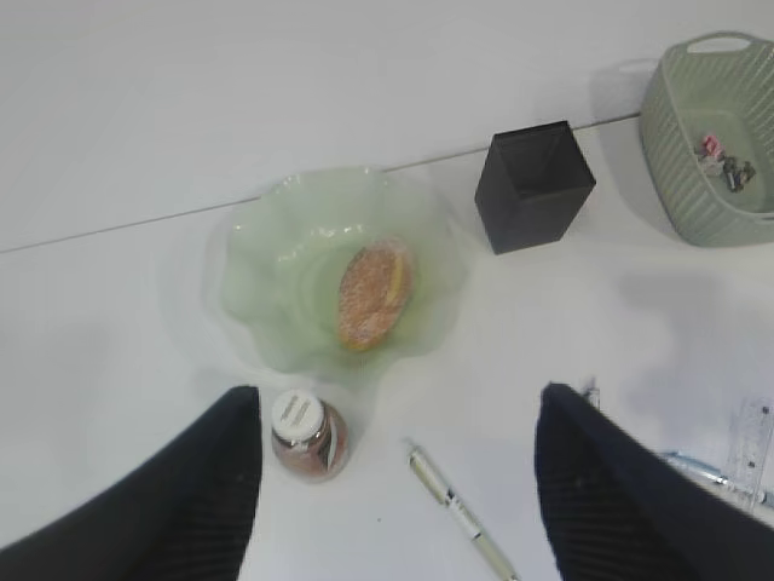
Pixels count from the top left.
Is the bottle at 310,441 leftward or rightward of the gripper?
Left

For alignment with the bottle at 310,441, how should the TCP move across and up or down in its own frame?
0.053 m to the left and 0.168 m down

